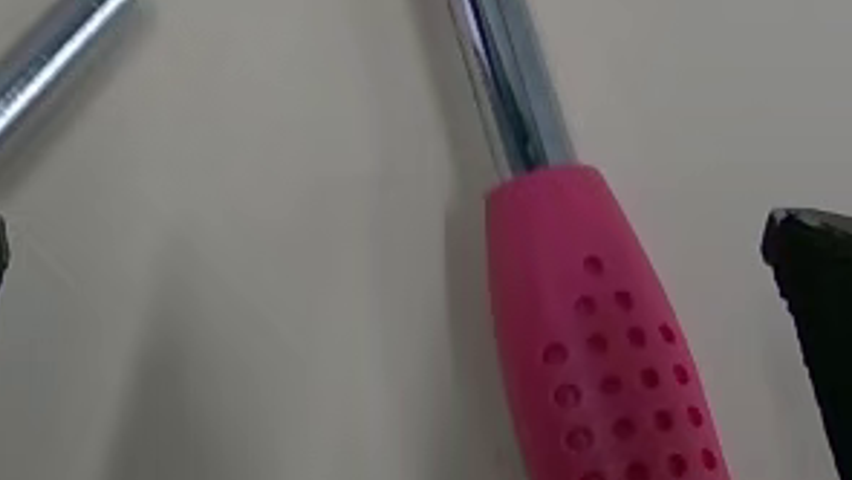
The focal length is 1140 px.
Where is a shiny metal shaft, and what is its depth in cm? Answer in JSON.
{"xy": [495, 30], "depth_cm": 15.1}
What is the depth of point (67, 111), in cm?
14.8
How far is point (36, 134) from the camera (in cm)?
14.6
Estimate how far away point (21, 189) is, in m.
0.14
